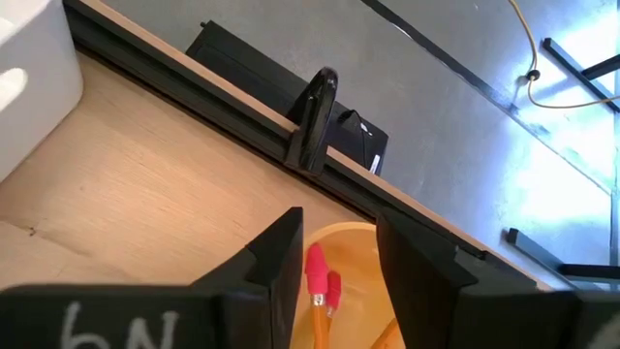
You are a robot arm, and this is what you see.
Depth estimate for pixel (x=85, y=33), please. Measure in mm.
Somewhere near 171 mm.
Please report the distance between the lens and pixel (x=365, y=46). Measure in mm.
The camera is 1429 mm from pixel (x=365, y=46).
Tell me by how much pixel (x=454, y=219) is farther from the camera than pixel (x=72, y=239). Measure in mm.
Just about 1236 mm.
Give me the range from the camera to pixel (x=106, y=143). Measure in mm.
182 mm or so.
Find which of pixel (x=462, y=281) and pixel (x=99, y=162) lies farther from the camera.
The farther one is pixel (x=99, y=162).
